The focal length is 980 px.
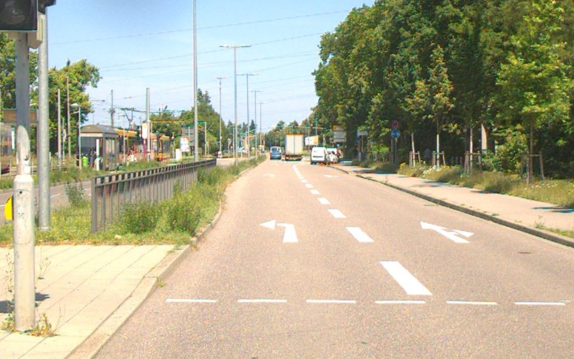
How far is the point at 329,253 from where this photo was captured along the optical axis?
47.6ft

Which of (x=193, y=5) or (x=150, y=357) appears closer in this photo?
(x=150, y=357)

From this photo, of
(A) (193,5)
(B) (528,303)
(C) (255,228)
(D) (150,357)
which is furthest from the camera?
(A) (193,5)

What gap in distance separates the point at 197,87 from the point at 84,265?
30.2 meters

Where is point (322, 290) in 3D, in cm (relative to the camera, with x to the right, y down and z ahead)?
(38, 113, 1057)

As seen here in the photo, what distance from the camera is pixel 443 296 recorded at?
1024cm

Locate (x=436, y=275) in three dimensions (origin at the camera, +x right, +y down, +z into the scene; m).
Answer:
(1.82, 1.11, 11.93)

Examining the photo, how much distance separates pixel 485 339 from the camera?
7951 millimetres

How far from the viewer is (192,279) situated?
451 inches

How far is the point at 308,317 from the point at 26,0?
3.60 m

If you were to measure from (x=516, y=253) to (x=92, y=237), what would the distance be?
640 centimetres

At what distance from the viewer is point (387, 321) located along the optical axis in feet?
28.4

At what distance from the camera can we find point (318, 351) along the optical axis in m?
7.52

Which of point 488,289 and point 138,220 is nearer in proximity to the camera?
point 488,289

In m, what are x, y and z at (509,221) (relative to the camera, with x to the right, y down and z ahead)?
(4.64, 0.84, 20.34)

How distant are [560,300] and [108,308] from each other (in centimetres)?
452

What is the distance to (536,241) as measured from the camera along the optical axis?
1671cm

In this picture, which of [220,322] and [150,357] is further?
[220,322]

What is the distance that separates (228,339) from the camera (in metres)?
7.84

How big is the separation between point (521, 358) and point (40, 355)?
346 cm

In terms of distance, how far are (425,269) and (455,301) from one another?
2.69m

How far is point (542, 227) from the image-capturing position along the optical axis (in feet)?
59.3

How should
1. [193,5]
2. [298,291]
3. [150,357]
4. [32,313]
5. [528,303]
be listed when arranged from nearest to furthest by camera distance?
[150,357] → [32,313] → [528,303] → [298,291] → [193,5]
